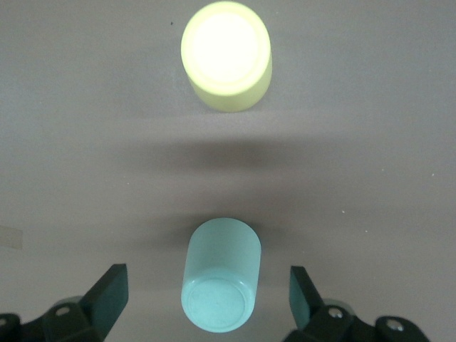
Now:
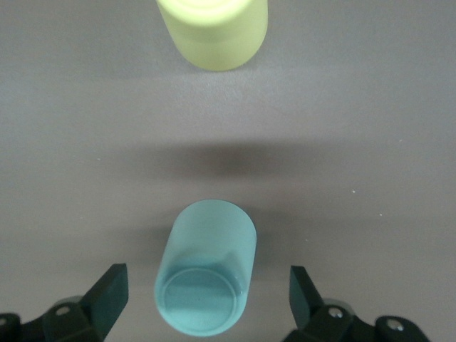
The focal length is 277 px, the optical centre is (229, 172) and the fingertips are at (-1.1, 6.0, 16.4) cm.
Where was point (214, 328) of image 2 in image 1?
[229, 326]
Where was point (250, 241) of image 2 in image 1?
[256, 253]
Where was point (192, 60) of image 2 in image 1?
[209, 104]
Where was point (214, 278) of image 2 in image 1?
[227, 286]
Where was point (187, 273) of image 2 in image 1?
[207, 283]
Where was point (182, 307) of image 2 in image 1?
[203, 309]
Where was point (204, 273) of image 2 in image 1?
[221, 283]
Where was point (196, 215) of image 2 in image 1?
[210, 232]
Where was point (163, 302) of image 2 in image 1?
[188, 305]
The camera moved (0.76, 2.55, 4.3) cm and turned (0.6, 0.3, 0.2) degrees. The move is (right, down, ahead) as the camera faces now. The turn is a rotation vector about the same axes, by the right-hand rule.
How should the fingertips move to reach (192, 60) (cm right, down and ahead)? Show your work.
Match in image 1: (209, 104)
Lens distortion: small
With the camera's turn undone = (209, 104) rotated by (-0.6, -0.3, -0.2) degrees = (207, 107)
Disparity in y = 107 - 60 = 47 px
Pixels from centre = 107 - 172 = -65 px
Depth = (focal length * move down - pixels from centre * move ahead) / disparity = (277 * 2.55 - (-65) * 4.3) / 47 = (706.35 - (-279.5)) / 47 = 985.85 / 47 = 21.0 cm
Right of the camera = (x - centre x) * depth / focal length = (192 - 229) * 21.0 / 277 = -2.8 cm
Down from the camera = (y - centre y) * depth / focal length = (60 - 172) * 21.0 / 277 = -8.5 cm
From the fingertips = (right, down, depth) - fingertips = (-2.8, -8.5, 21.0) - (-1.1, 6.0, 16.4) = (-1.7, -14.5, 4.6) cm
Is that point where the fingertips would close? no
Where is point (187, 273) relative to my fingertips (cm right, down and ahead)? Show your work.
Match in image 1: (207, 283)
Lens distortion: small
With the camera's turn undone = (207, 283) rotated by (-0.6, -0.3, -0.2) degrees = (206, 287)
Disparity in x = 206 - 187 = 19 px
Pixels from centre = 206 - 229 = -23 px
Depth = (focal length * move right - pixels from centre * move ahead) / disparity = (277 * 0.76 - (-23) * 4.3) / 19 = (210.52 - (-98.9)) / 19 = 309.42 / 19 = 16.3 cm
Right of the camera = (x - centre x) * depth / focal length = (187 - 229) * 16.3 / 277 = -2.5 cm
Down from the camera = (y - centre y) * depth / focal length = (273 - 172) * 16.3 / 277 = 5.9 cm
From the fingertips = (right, down, depth) - fingertips = (-2.5, 5.9, 16.3) - (-1.1, 6.0, 16.4) = (-1.4, -0.1, -0.1) cm
Is that point where the fingertips would close? yes
